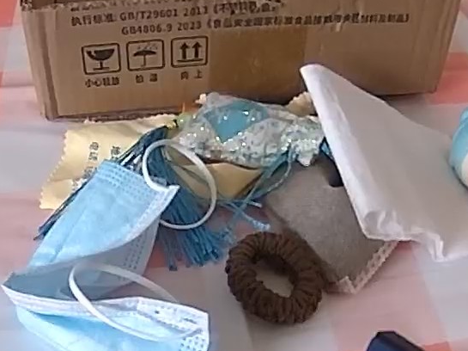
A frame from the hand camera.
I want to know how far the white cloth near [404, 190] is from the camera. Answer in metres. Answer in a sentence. The camera is separated from the white cloth near [404, 190] by 0.289 m.
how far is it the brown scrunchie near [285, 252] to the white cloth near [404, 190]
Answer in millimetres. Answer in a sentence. The estimated distance from the white cloth near [404, 190] to the brown scrunchie near [285, 252] is 65 mm.
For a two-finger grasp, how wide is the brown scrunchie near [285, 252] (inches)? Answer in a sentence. Edge to edge, the brown scrunchie near [285, 252] spans 1.7 in.
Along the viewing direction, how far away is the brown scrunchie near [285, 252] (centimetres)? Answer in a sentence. The estimated depth of the brown scrunchie near [285, 252] from the camera is 28.9 cm.
